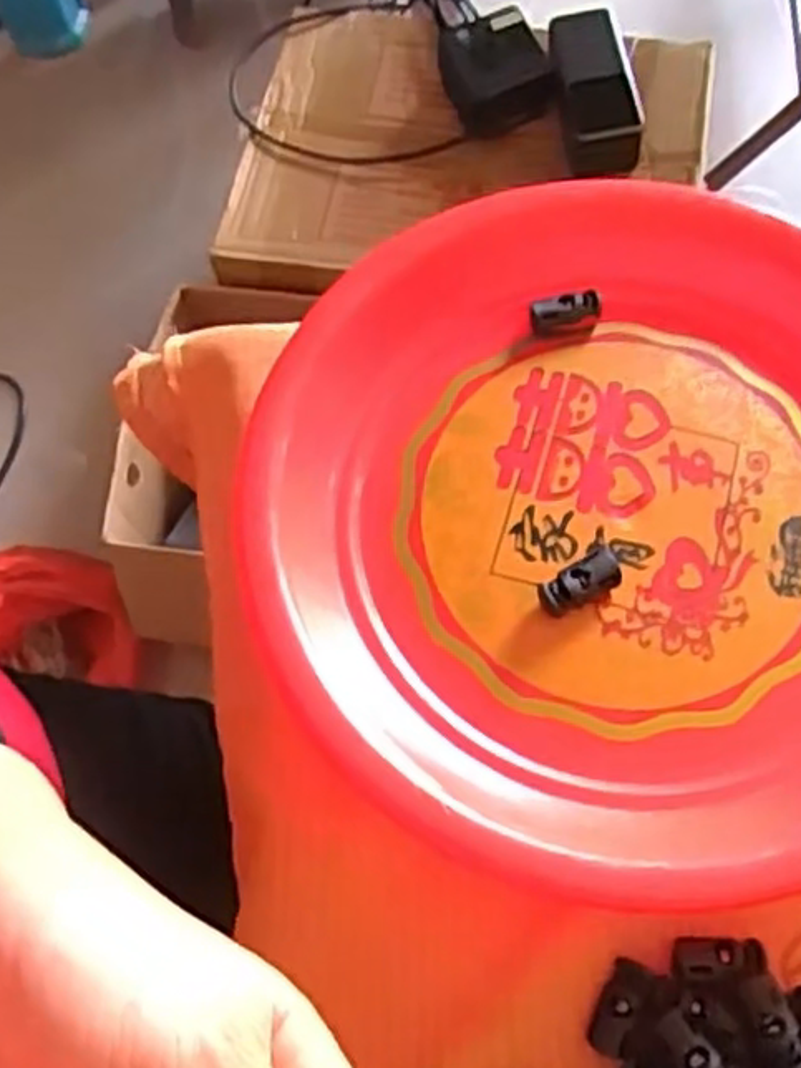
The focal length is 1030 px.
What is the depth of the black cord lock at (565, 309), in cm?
39.8
